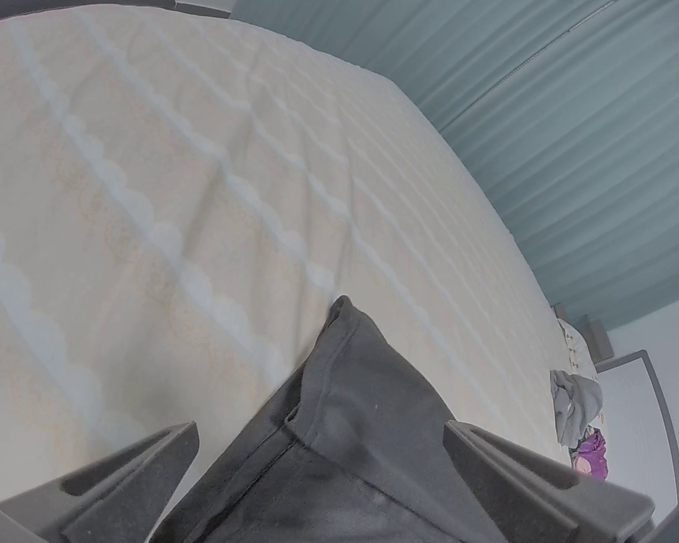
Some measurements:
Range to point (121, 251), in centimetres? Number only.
11.2

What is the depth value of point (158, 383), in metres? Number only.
0.098

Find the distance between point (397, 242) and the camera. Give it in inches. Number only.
12.0

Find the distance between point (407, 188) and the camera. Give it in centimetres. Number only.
41.1

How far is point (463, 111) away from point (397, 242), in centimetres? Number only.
137.6

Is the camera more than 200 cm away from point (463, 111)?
No

